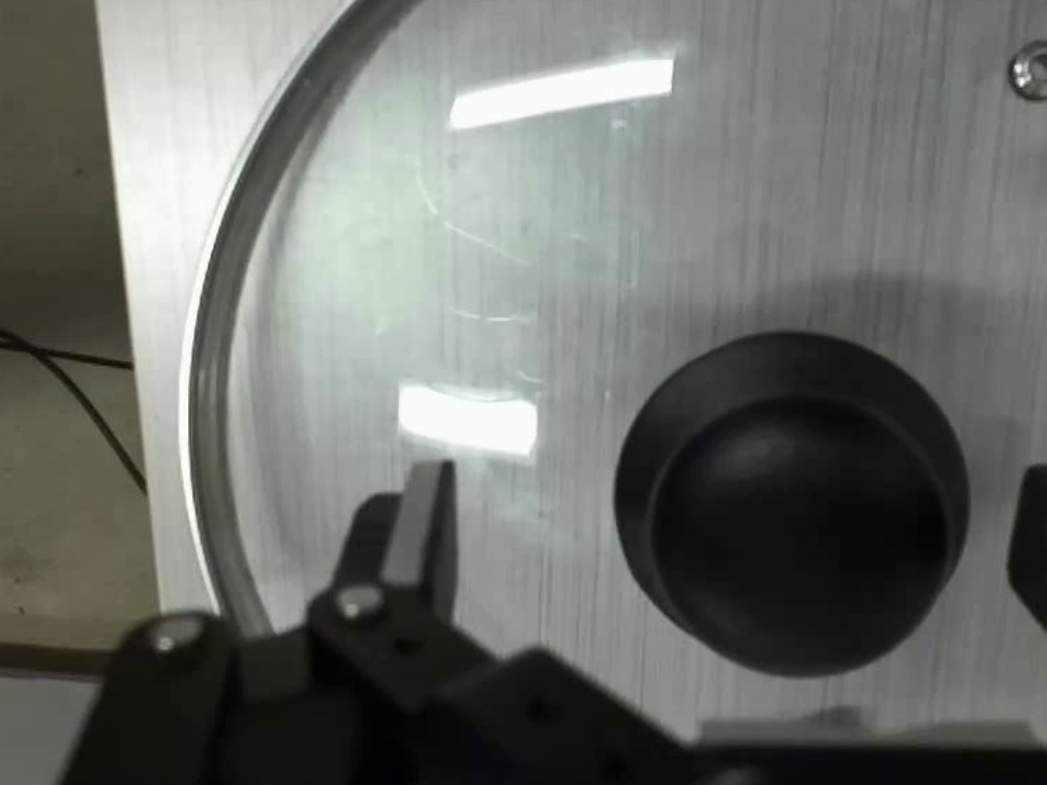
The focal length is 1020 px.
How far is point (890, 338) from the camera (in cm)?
20.3
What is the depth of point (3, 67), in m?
1.039
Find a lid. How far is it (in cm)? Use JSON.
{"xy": [987, 127], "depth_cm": 18.9}
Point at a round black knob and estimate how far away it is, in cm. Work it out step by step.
Location: (789, 487)
Endpoints: (649, 400), (936, 597)
Size in the image = √((936 - 649)² + (597 - 400)²) = 348 px
Real size ≈ 5.3 cm
Depth = focal length · real size / size in the image = 1020 · 5.3 / 348 = 15.5 cm
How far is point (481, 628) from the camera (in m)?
0.236
